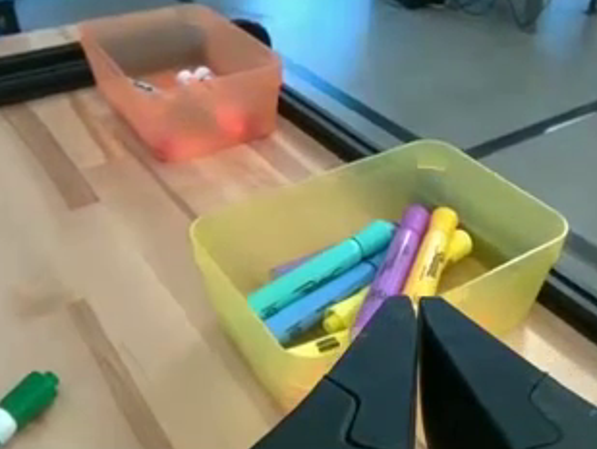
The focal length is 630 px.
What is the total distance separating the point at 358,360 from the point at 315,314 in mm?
287

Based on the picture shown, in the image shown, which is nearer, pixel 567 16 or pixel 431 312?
pixel 431 312

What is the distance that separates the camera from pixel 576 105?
2425mm

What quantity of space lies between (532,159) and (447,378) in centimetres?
218.7

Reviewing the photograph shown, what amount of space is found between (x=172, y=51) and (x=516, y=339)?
1.519 feet

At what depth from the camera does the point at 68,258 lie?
43.2 cm

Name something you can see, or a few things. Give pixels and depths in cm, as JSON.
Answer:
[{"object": "yellow bin", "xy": [505, 237], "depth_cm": 38.9}]

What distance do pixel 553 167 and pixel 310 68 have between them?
3.736 feet

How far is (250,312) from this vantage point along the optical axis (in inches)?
11.89

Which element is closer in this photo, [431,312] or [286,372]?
[431,312]

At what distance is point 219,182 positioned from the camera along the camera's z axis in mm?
504

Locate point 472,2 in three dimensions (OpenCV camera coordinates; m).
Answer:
(0.975, -1.240, 3.434)

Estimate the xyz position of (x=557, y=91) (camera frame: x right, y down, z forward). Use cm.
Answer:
(107.9, -55.3, 252.3)

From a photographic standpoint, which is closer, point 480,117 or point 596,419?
point 596,419

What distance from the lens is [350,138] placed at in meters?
0.524

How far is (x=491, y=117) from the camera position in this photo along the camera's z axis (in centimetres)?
235.6

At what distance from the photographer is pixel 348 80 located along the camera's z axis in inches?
103.10

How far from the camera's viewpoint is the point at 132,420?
1.068 ft
